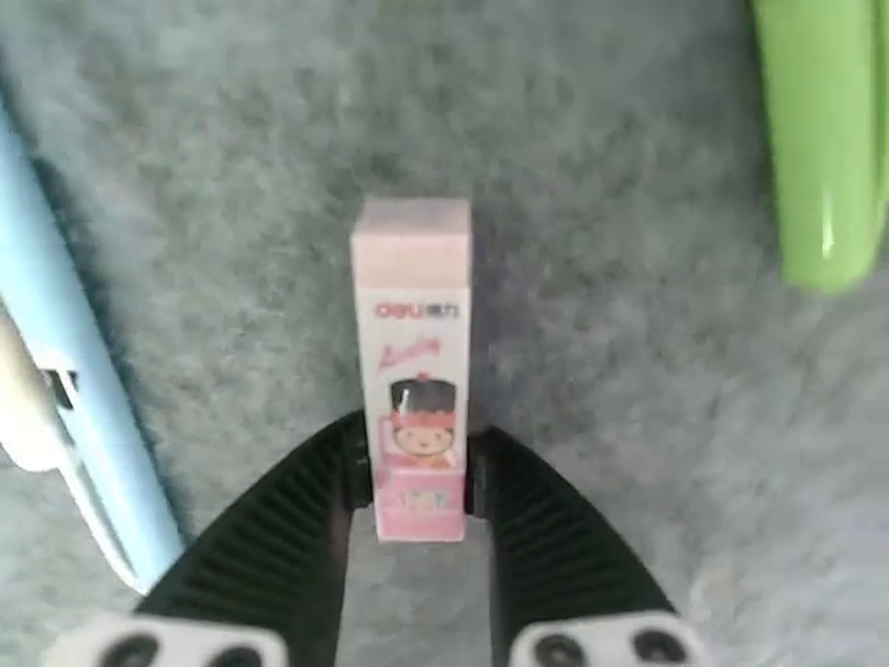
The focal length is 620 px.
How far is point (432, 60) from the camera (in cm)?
8.7
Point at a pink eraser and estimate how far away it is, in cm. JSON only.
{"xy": [413, 360], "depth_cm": 9.4}
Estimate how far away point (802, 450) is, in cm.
12.1
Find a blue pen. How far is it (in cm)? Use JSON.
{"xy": [61, 349], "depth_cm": 10.4}
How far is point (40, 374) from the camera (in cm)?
11.1
